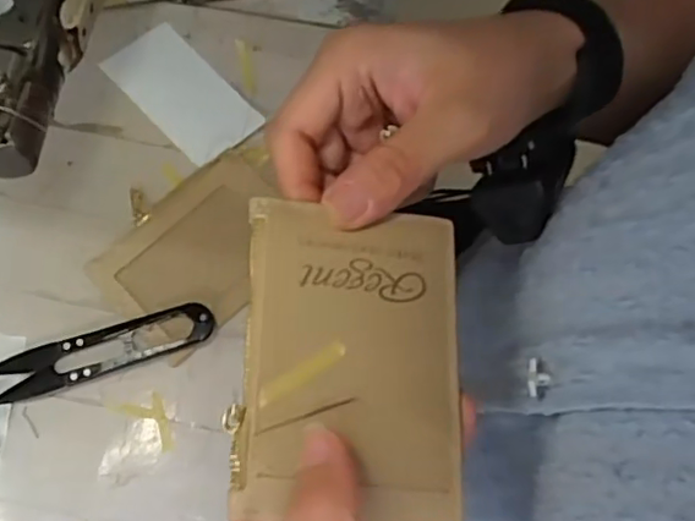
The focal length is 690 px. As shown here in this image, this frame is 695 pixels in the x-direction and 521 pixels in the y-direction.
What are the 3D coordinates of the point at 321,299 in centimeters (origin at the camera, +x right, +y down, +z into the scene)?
(-0.9, 1.3, 23.2)

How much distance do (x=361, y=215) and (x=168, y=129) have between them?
0.20 meters

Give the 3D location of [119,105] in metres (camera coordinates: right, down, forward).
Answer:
(-0.136, -0.093, 0.398)

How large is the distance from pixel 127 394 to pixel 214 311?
63mm

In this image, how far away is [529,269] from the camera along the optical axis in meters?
0.32

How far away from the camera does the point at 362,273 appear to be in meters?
0.24

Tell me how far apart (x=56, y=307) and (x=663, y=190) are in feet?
0.94

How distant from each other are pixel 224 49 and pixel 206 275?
0.493ft

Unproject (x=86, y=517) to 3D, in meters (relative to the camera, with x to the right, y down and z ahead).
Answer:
(-0.128, 0.127, 0.321)

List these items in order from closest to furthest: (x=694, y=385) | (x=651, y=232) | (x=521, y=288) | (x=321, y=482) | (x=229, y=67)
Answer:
(x=321, y=482), (x=694, y=385), (x=651, y=232), (x=521, y=288), (x=229, y=67)

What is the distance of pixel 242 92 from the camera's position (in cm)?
41.4

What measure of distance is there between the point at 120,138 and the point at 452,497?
0.918 feet

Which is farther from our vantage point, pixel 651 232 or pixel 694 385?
pixel 651 232

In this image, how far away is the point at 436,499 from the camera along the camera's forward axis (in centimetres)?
22.2

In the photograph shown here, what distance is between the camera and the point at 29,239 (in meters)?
0.36

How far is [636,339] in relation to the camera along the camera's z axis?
0.858 ft

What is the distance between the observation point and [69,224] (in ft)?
1.20

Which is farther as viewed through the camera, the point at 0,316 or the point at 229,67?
the point at 229,67

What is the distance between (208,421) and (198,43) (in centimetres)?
23.1

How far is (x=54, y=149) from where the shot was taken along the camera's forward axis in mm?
379

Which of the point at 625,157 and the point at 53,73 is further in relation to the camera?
the point at 625,157

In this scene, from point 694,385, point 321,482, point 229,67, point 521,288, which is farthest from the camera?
point 229,67

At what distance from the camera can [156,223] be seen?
368mm
